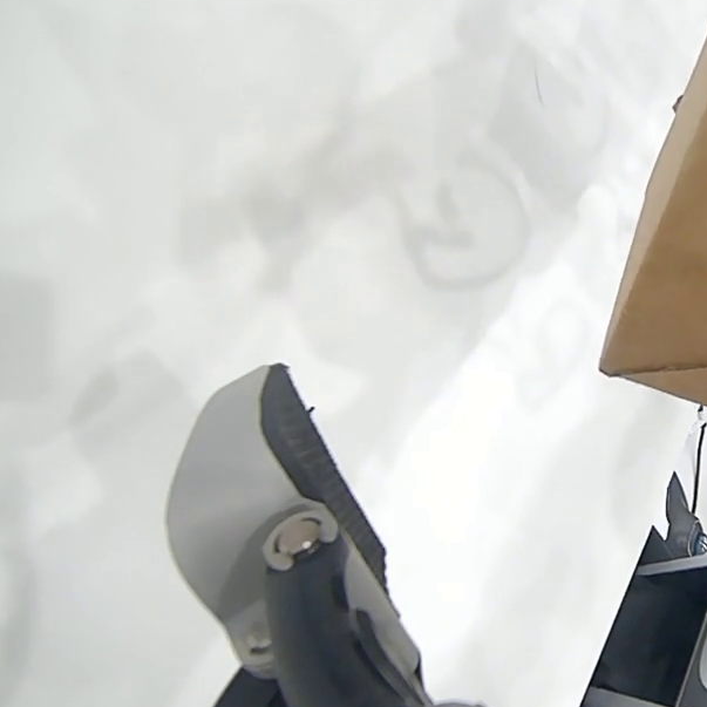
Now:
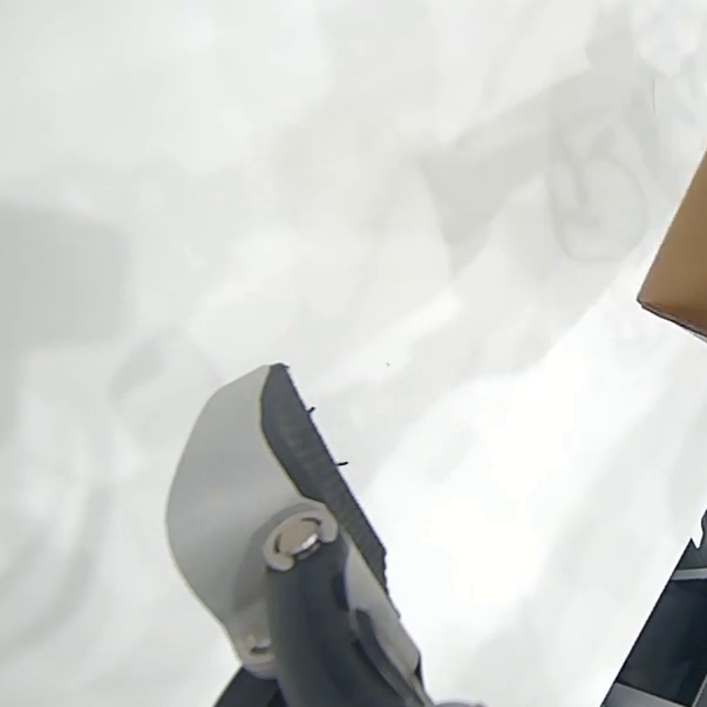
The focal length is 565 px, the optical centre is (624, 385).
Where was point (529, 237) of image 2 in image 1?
[409, 265]
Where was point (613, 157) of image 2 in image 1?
[499, 164]
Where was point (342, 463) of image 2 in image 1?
hidden
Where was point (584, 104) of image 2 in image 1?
[456, 111]
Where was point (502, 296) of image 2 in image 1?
[385, 334]
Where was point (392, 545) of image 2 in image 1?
hidden
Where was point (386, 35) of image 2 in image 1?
[195, 63]
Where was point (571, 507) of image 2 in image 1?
[502, 543]
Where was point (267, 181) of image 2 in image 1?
[65, 252]
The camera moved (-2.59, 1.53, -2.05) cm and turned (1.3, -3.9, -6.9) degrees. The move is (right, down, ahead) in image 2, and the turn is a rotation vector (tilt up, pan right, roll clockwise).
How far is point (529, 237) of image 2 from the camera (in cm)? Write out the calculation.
In image 1: (409, 265)
Lens distortion: small
With the camera's turn undone = (409, 265) rotated by (-1.3, 3.9, 6.9) degrees = (467, 259)
Shift in x = 467 − 529 = -62 px
Pixels from centre = 467 − 624 = -157 px
Depth = (focal length × move right − pixels from centre × move ahead) / shift = (565 × (-2.59) − (-157) × (-2.05)) / (-62) = (-1463.35 − 321.85) / (-62) = -1785.2 / (-62) = 28.8 cm
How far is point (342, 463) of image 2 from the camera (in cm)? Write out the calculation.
In image 1: hidden, so can't triangulate
Estimated depth ≈ 22.0 cm
